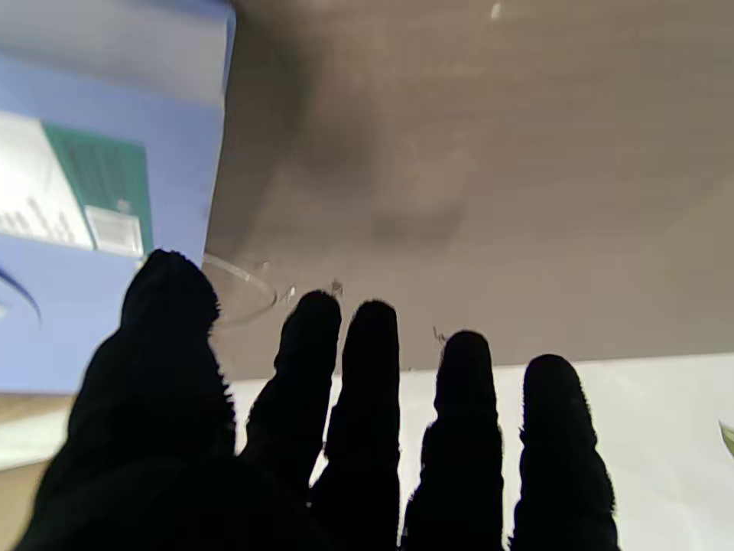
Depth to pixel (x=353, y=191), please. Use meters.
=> ~0.168m.
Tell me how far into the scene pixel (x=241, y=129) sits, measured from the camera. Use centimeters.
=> ~13.5cm.
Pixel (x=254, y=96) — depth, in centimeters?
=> ~12.3cm.
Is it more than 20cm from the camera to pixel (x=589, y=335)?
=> Yes.
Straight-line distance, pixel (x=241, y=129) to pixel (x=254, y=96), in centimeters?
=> ~1.5cm.
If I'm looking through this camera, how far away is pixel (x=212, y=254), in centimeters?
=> ~20.7cm.
